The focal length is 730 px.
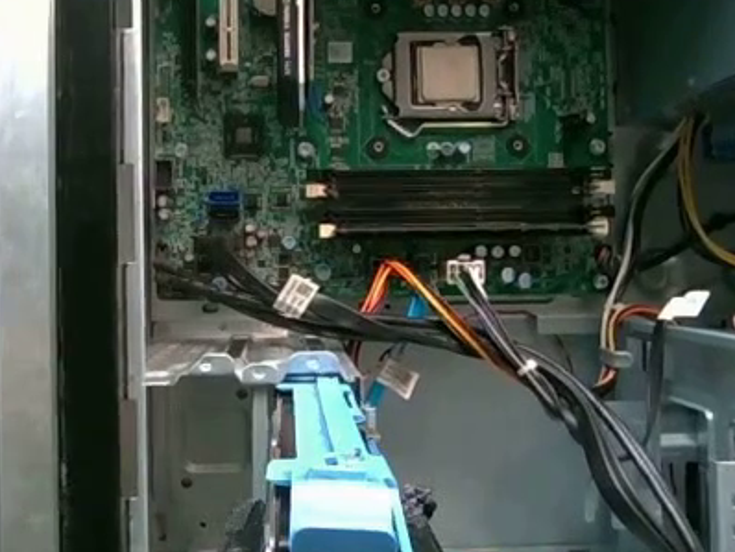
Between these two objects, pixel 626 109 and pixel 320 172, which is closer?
pixel 320 172

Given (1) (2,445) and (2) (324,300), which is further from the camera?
(1) (2,445)

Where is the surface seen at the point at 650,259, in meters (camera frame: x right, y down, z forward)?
(0.155, -0.010, 0.420)

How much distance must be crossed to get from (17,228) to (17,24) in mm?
113

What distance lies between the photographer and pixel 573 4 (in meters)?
0.402

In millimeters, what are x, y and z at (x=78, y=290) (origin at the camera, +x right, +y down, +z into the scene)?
(-90, 5, 220)

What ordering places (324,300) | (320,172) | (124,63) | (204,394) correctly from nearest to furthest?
(124,63) → (324,300) → (320,172) → (204,394)

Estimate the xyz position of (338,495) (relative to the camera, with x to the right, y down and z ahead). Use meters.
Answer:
(-0.005, 0.038, 0.127)

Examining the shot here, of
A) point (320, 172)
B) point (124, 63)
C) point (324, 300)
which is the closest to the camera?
point (124, 63)

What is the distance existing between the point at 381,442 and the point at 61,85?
0.875 ft

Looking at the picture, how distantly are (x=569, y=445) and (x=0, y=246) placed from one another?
33.5 centimetres

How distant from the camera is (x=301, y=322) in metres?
0.325

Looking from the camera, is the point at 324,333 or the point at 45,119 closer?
the point at 324,333

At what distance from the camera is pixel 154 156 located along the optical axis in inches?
14.70

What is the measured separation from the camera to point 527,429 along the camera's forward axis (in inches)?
16.66

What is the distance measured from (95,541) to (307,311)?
0.133 m

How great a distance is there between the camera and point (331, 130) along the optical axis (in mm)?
386

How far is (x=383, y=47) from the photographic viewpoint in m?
0.389

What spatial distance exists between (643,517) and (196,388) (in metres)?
0.222

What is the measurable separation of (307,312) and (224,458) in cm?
12.3

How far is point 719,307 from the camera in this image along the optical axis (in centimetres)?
41.9

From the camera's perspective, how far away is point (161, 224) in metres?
0.374

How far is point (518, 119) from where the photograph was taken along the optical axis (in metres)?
0.399
